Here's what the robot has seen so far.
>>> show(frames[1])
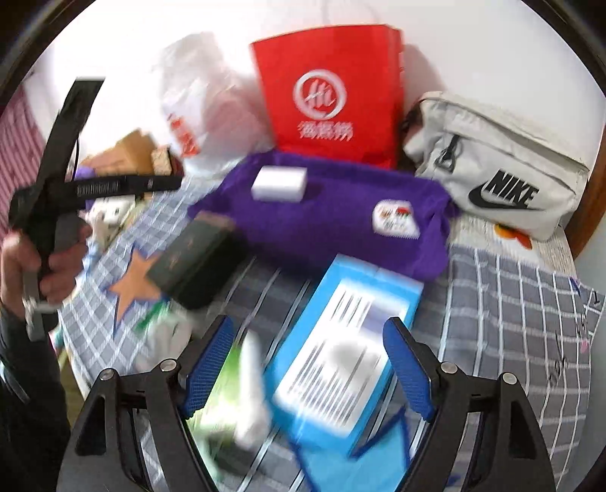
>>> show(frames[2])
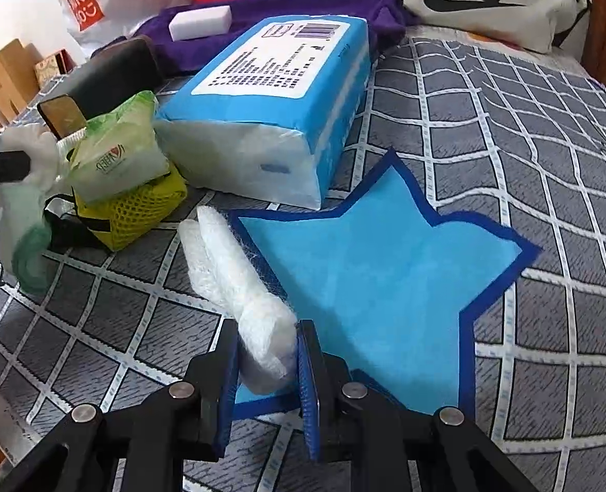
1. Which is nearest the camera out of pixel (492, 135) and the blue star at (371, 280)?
The blue star at (371, 280)
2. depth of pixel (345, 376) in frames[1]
15.4 centimeters
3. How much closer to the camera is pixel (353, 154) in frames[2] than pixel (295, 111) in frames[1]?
15.8 centimeters
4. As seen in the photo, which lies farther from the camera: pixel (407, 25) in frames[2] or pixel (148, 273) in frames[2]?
Pixel (407, 25) in frames[2]
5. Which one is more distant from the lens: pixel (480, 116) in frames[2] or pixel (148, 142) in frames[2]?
Pixel (480, 116) in frames[2]
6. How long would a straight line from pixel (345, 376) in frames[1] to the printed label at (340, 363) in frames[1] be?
1.1 centimeters
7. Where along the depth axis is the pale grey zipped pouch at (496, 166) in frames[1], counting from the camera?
23.3 centimeters
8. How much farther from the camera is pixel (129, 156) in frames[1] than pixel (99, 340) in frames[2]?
54.0 centimeters
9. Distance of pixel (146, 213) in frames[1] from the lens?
44.3 centimeters
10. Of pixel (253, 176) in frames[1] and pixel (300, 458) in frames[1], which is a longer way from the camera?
Pixel (253, 176) in frames[1]
